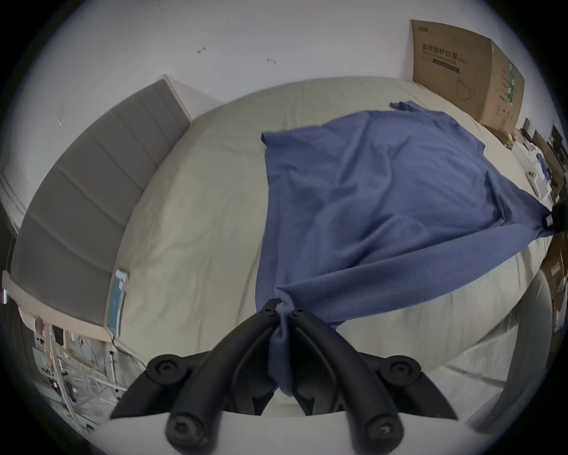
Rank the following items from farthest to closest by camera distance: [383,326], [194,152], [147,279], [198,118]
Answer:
1. [198,118]
2. [194,152]
3. [147,279]
4. [383,326]

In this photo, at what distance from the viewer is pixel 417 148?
0.779 ft

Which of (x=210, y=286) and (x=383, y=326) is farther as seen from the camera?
(x=210, y=286)

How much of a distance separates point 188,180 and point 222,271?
0.961 ft

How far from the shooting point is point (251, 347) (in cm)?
6.0

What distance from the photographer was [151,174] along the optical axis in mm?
507

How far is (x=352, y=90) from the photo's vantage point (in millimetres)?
487

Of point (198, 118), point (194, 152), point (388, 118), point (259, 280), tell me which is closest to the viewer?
point (259, 280)

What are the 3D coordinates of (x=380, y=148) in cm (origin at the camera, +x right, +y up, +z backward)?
(17.2, 14.3, -24.7)

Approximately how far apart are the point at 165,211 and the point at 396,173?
1.592ft

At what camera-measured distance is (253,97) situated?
688mm

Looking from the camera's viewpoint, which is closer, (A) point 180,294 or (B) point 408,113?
(A) point 180,294

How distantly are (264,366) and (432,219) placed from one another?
24.4 cm

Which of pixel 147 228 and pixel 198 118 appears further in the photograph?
pixel 198 118

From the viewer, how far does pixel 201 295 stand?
213 millimetres

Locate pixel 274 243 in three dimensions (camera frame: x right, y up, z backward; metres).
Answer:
(-0.013, -0.020, -0.223)

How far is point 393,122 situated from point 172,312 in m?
0.582

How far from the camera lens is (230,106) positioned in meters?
0.694

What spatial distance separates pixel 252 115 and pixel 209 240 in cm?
49.6

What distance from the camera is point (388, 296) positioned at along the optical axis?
126 millimetres

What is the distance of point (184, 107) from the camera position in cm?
73.2

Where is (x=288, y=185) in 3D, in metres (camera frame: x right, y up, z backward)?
(0.007, 0.071, -0.272)

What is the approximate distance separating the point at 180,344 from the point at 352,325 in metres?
0.236
